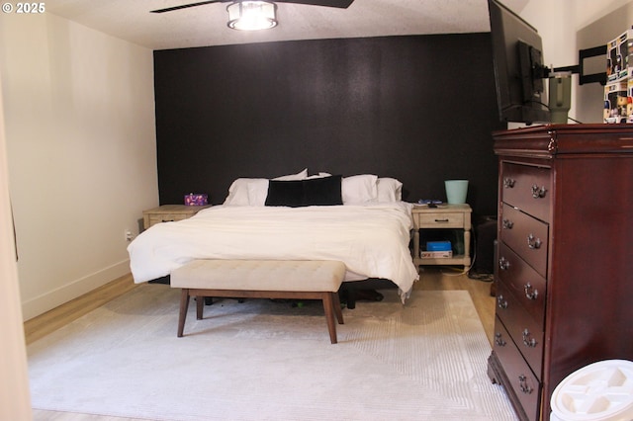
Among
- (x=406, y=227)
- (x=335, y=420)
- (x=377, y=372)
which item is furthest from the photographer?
(x=406, y=227)

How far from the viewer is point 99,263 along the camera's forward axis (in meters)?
4.39

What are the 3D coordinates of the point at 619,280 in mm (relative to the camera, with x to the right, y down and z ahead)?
(961, 221, 1553)

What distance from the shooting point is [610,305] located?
1.57m

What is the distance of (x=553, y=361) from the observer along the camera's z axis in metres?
1.61

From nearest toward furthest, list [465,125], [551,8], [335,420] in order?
[335,420] < [551,8] < [465,125]

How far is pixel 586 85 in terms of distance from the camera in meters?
2.66

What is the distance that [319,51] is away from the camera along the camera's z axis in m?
5.03

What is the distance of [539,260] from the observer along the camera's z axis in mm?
1686

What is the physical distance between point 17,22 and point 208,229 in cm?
199

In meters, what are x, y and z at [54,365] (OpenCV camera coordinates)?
(-1.45, 0.86, 2.72)

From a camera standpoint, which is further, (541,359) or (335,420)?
(335,420)

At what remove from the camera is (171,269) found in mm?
3400

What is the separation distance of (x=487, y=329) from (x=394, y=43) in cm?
303

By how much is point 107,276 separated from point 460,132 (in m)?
3.65

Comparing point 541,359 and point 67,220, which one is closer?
point 541,359

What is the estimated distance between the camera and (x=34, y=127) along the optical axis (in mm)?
3631

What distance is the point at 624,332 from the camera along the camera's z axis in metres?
1.57

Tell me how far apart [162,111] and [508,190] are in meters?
4.25

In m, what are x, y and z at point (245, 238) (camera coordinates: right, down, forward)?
(-0.49, 0.19, 3.38)

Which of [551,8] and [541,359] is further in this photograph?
[551,8]

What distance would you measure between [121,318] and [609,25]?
3457 millimetres

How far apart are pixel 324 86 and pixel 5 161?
4.59 meters
